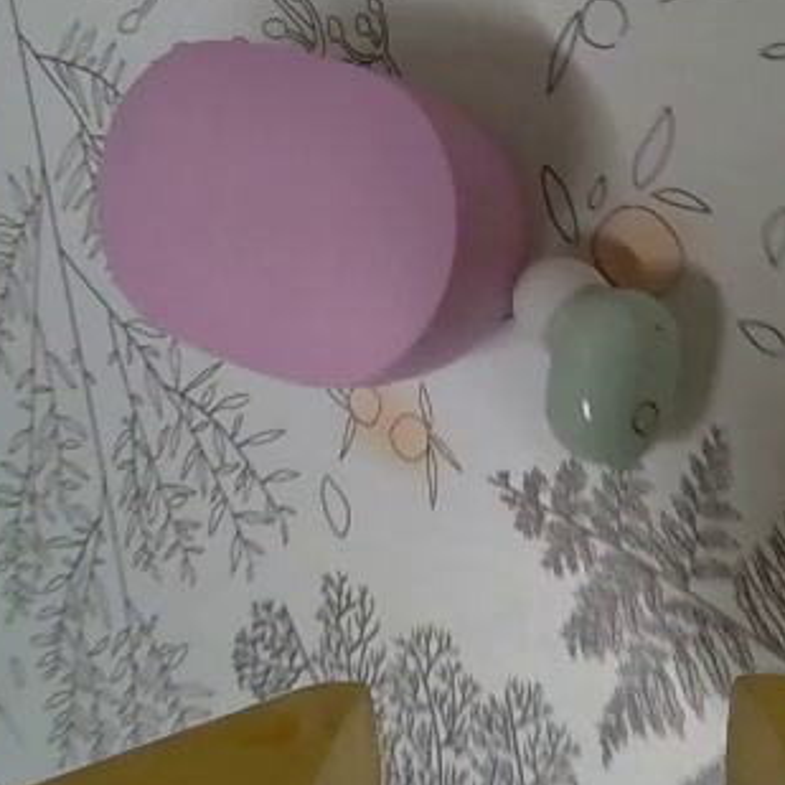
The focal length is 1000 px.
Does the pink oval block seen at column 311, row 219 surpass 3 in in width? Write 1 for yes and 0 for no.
0

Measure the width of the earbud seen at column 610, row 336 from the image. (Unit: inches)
0.6

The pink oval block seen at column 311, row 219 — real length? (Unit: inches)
2.3

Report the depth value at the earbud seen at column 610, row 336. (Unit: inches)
4.6

